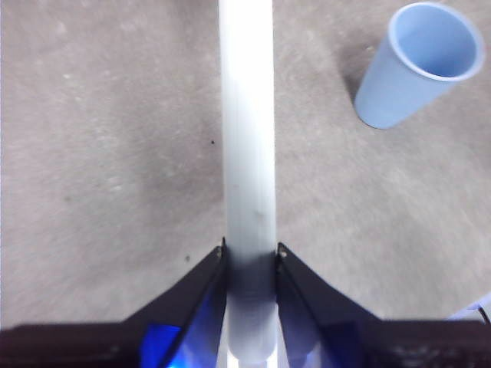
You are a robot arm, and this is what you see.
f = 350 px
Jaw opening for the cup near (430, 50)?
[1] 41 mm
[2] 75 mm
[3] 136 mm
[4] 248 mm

2

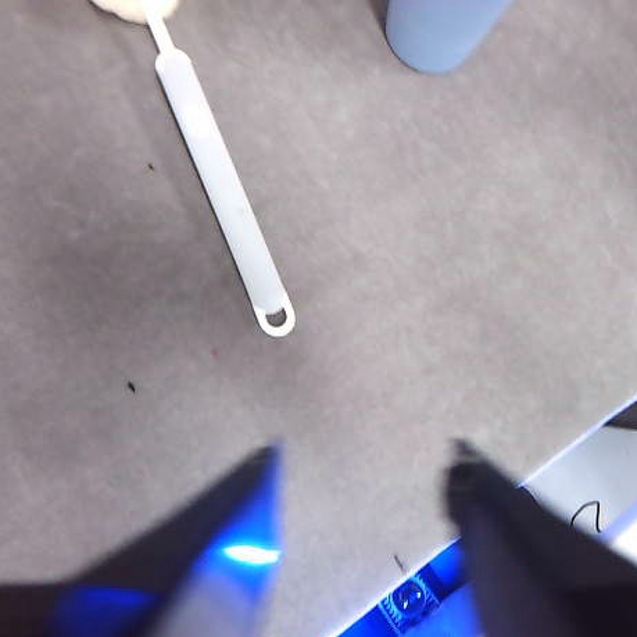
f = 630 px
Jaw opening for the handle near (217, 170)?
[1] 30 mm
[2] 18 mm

2

